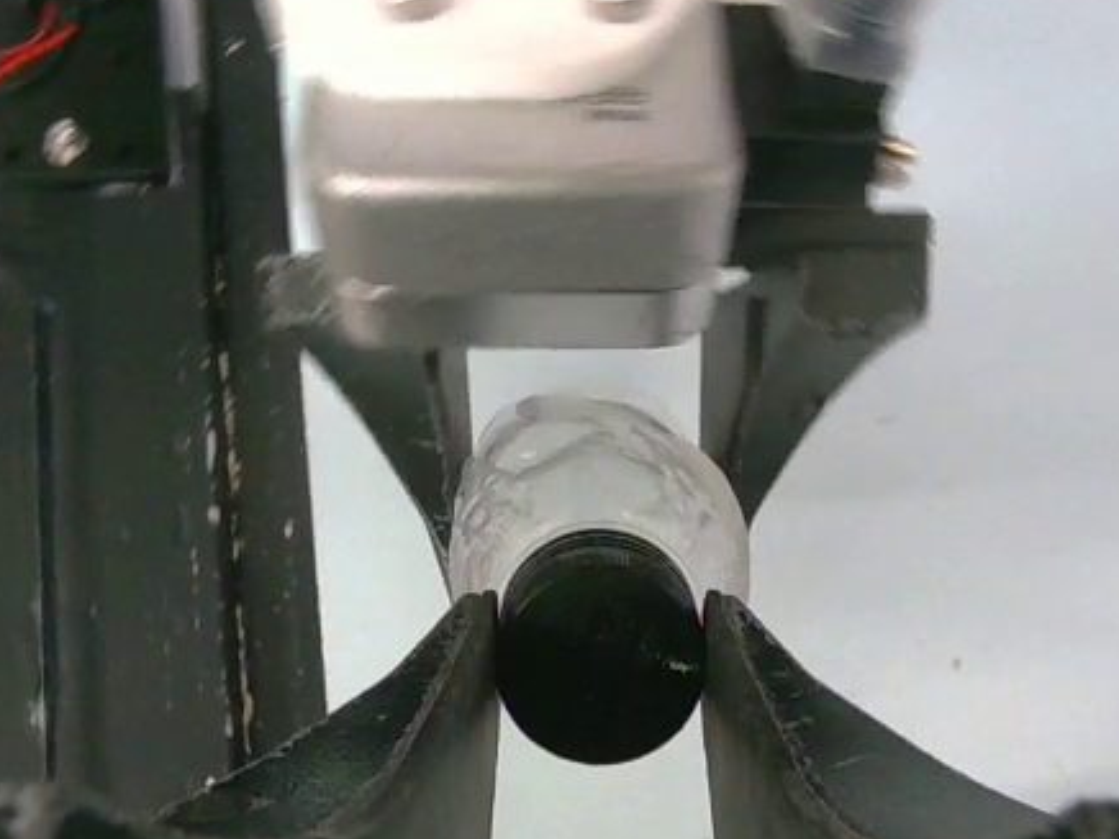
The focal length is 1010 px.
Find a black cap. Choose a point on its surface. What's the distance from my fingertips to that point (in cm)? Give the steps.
Where the fingertips would meet: pixel (601, 615), depth: about 14.9 cm
Black cap: pixel (601, 647), depth: about 14.2 cm
Ahead = object depth - fingertip depth = 14.2 - 14.9 = -0.7 cm
Right of the fingertips: about 0.0 cm
Down from the fingertips: about 0.4 cm
Distance = sqrt(ahead^2 + right^2 + down^2) = sqrt((-0.7)^2 + 0.0^2 + 0.4^2) = 0.8 cm
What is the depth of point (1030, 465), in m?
0.43
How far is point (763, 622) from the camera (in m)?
0.40
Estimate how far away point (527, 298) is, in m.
0.12
